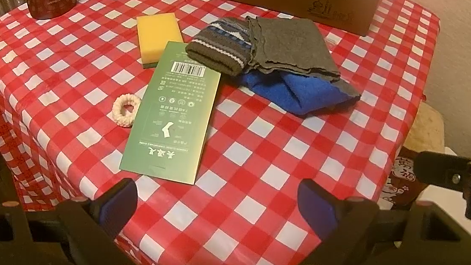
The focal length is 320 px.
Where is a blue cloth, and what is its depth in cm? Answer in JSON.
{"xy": [294, 93], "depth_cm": 42.2}
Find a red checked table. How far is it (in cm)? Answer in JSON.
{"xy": [268, 178], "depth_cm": 36.7}
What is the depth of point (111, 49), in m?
0.514
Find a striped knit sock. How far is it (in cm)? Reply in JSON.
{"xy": [218, 46], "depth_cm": 44.9}
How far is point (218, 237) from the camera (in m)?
0.313
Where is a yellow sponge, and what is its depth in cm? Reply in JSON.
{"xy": [158, 37], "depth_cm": 49.3}
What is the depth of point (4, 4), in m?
1.230
